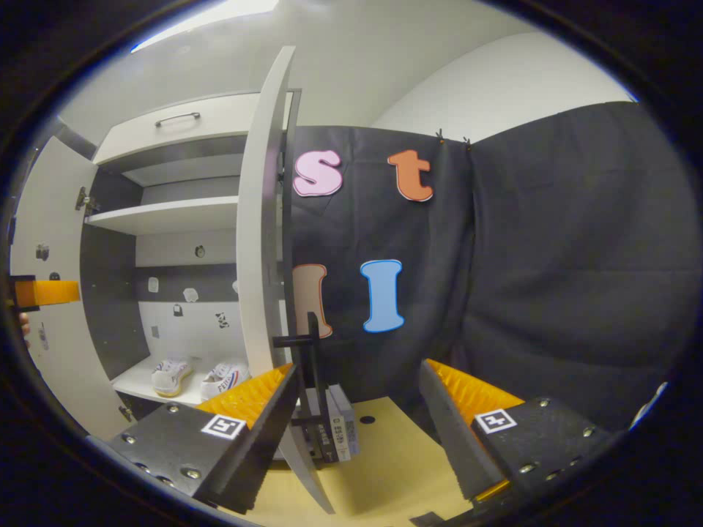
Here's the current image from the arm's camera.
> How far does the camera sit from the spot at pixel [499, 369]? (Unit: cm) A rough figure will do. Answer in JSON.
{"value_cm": 67}
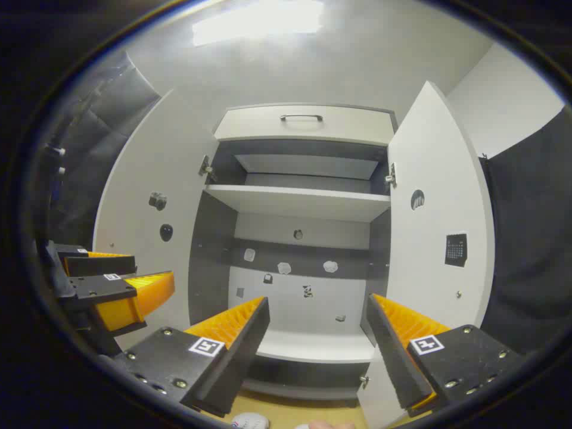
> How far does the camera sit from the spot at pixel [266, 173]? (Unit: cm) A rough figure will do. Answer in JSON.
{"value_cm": 75}
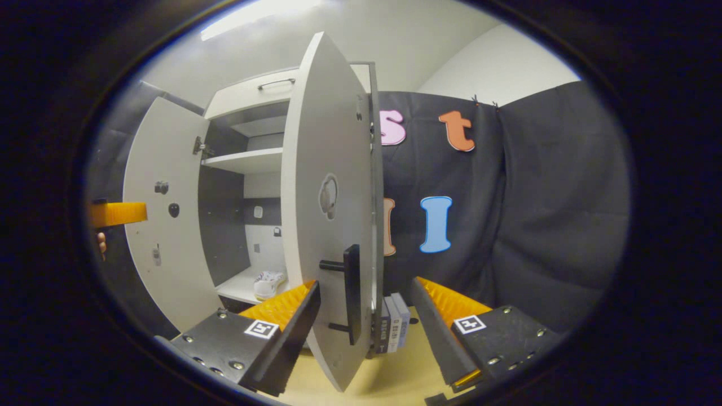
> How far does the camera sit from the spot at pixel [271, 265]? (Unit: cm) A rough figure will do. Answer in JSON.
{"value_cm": 64}
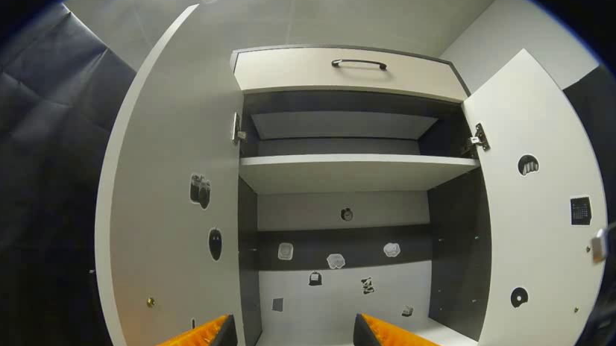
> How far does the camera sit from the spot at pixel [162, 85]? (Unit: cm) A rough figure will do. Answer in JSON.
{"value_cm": 16}
